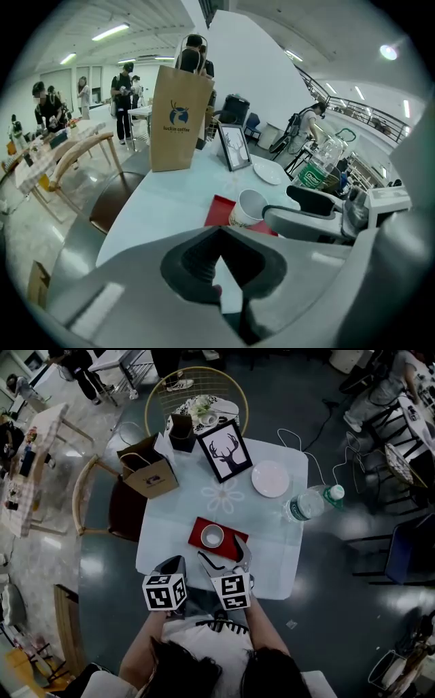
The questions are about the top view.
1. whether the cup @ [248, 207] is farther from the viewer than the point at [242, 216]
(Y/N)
Y
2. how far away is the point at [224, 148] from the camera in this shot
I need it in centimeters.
39.1
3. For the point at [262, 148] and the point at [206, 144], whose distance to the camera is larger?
point at [262, 148]
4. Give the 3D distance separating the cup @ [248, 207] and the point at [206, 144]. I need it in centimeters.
39.4
